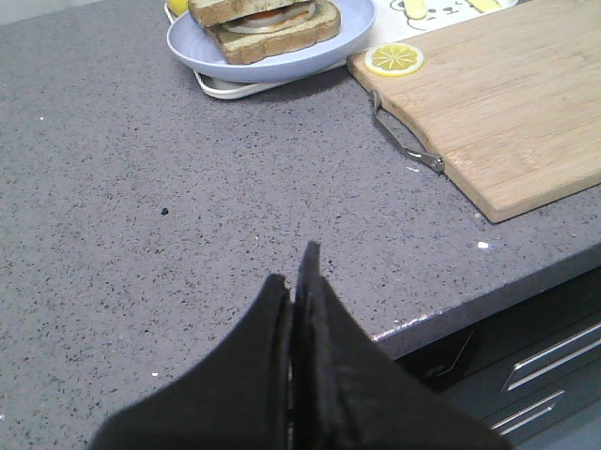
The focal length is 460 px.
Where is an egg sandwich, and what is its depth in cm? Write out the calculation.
Pixel: (251, 30)
Edges: (206, 32), (337, 32)
Apparent size = 337 - 206 = 131 px
Actual size: about 14.6 cm
Distance from the camera = focal length * actual size / apparent size = 460 * 14.6 / 131 = 51.3 cm
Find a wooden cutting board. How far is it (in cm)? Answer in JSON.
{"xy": [501, 100], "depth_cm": 39.9}
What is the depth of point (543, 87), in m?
0.41
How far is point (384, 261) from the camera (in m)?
0.32
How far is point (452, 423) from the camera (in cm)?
6.1
